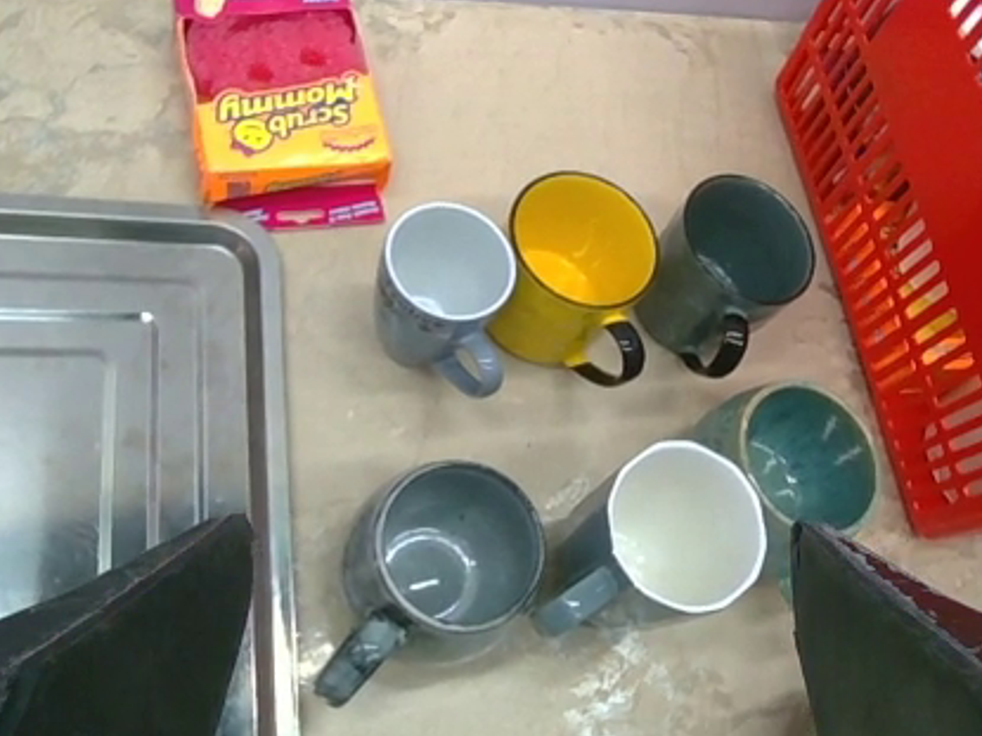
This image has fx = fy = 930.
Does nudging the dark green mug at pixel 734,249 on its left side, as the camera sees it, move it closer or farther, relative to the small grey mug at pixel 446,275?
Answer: Farther.
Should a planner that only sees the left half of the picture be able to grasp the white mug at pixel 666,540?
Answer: No.
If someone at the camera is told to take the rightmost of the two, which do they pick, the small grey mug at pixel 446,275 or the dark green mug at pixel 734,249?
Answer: The dark green mug.
